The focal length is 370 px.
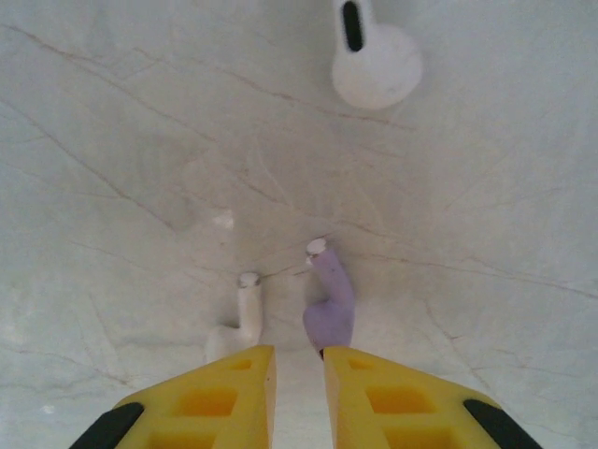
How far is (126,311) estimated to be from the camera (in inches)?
4.38

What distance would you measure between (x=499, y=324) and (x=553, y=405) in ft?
0.130

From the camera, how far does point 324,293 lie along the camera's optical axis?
4.00 inches

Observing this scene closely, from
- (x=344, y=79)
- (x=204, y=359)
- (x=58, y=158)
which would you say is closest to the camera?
(x=344, y=79)

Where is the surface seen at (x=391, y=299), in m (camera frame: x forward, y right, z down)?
(0.101, 0.027, 0.020)

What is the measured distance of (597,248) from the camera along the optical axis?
8.9 cm

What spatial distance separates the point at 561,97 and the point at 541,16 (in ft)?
0.054

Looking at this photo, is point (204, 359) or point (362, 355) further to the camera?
point (204, 359)

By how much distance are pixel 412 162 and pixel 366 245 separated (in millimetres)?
24

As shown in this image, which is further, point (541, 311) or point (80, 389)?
point (80, 389)

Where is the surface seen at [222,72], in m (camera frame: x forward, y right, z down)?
(0.078, -0.015, -0.033)

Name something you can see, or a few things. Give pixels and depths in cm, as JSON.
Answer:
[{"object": "pale marbled table", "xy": [486, 207], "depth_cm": 8.6}, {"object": "pale purple earbud", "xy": [331, 299], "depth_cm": 10.1}, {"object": "white earbud", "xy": [249, 313], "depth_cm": 10.2}]

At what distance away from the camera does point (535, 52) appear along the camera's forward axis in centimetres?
7.1

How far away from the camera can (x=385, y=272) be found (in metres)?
0.097

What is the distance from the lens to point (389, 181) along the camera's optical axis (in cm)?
8.5

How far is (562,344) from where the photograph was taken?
0.337ft

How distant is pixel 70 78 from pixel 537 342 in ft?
0.452

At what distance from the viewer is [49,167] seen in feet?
0.299
